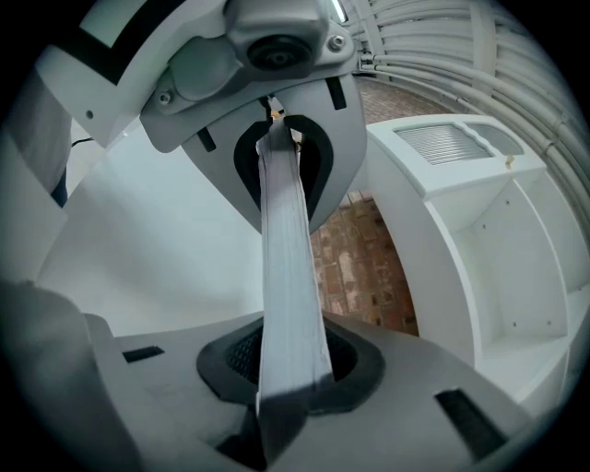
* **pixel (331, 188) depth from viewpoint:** 7.8 cm.
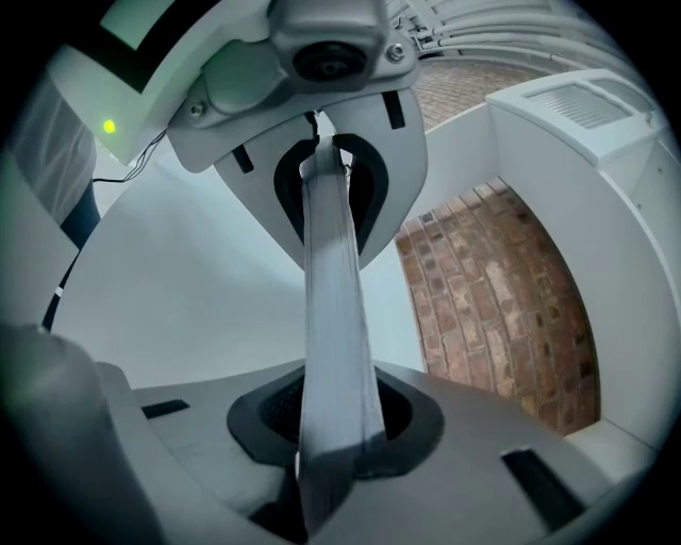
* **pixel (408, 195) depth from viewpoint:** 6.2 cm.
